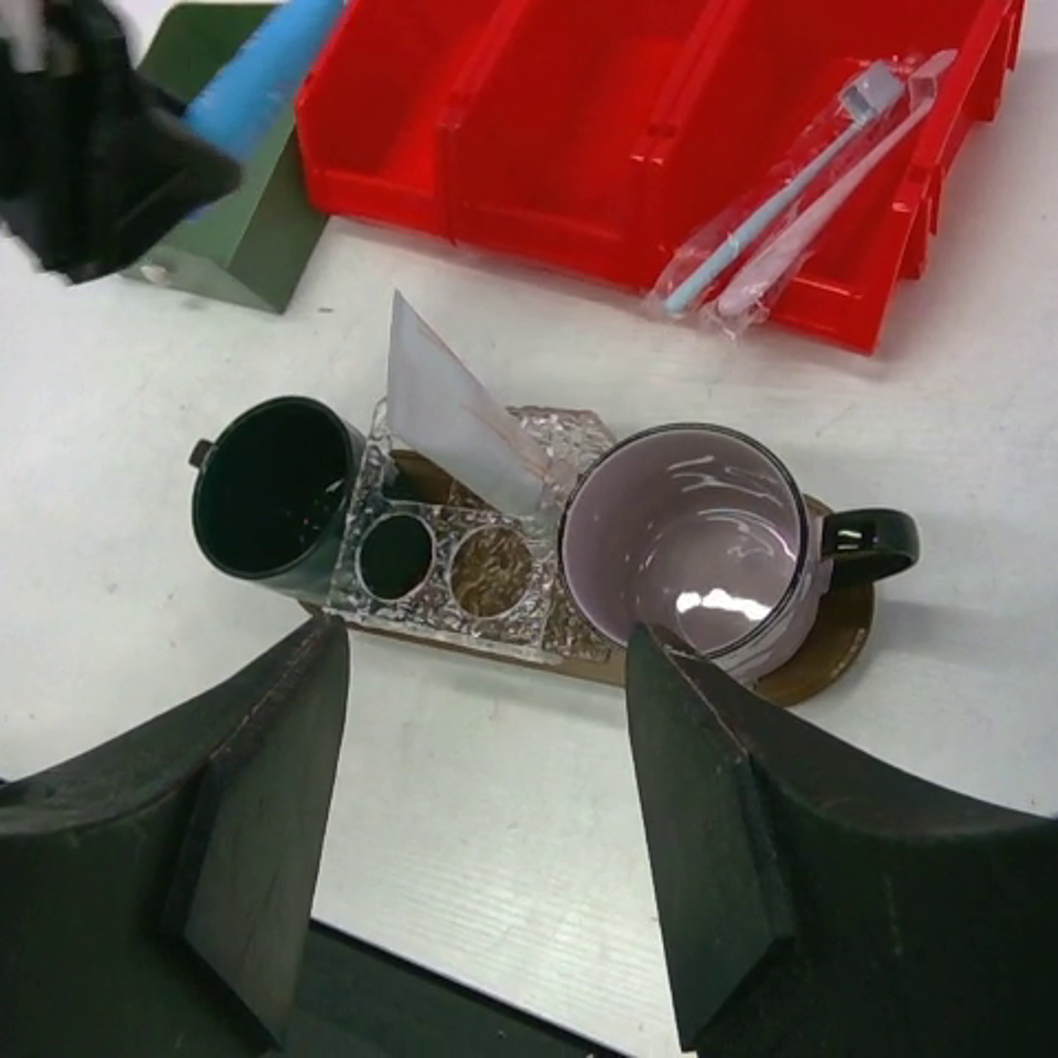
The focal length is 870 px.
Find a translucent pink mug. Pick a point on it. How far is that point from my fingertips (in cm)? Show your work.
Where the fingertips would meet: pixel (483, 635), depth ≈ 14.9 cm
Translucent pink mug: pixel (693, 538), depth ≈ 37.6 cm
Ahead = object depth - fingertip depth = 37.6 - 14.9 = 22.7 cm
Right of the fingertips ≈ 8.6 cm
Down from the fingertips ≈ -1.3 cm
Distance = √(ahead² + right² + down²) = √(22.7² + 8.6² + (-1.3)²) = 24.3 cm
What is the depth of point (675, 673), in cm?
11.2
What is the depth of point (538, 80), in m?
0.489
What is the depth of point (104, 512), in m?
0.599
